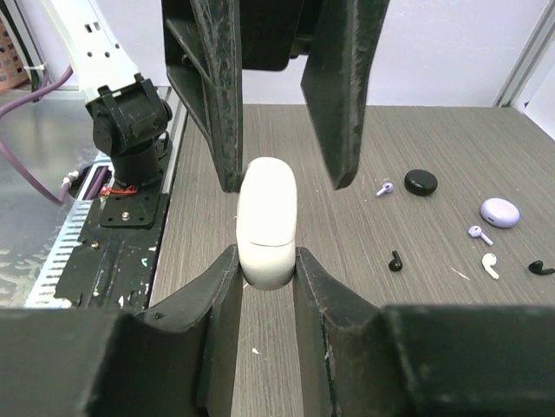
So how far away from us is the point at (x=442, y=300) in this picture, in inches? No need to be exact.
15 in
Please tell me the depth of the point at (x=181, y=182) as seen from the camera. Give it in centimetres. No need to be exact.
52 cm
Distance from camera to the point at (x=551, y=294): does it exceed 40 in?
no
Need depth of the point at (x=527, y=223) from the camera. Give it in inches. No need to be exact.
19 in
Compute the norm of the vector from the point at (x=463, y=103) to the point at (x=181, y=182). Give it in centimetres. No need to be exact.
67 cm
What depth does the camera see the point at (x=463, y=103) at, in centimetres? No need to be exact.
79 cm
